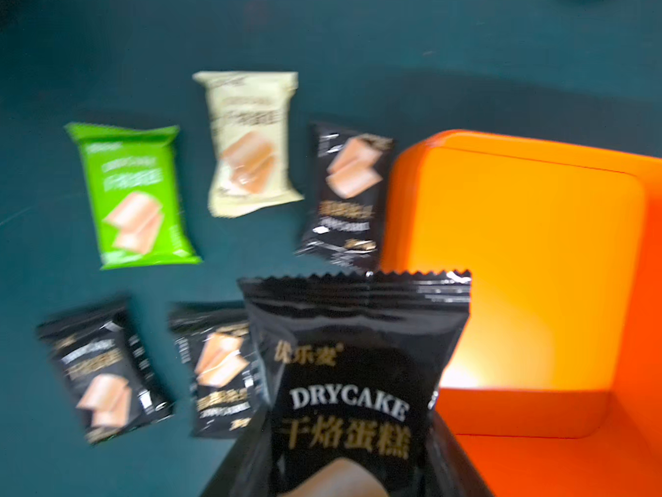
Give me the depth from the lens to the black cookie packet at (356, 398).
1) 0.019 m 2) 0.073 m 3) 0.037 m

2)

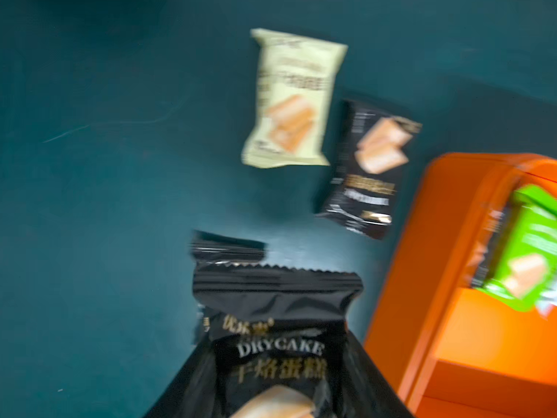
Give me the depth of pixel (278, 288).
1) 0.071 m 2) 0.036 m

1)

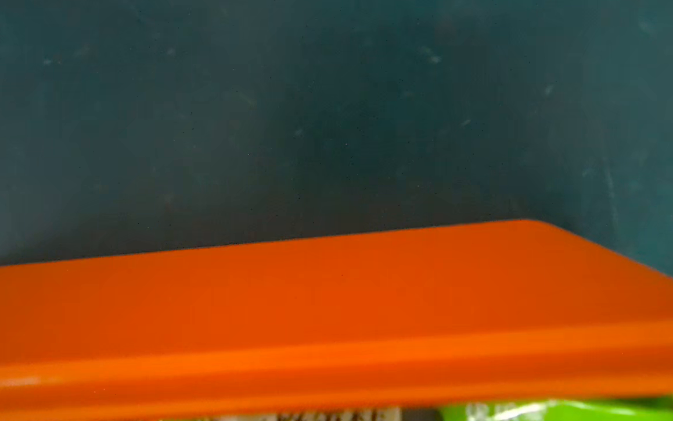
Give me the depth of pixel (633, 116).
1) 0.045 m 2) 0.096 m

2)

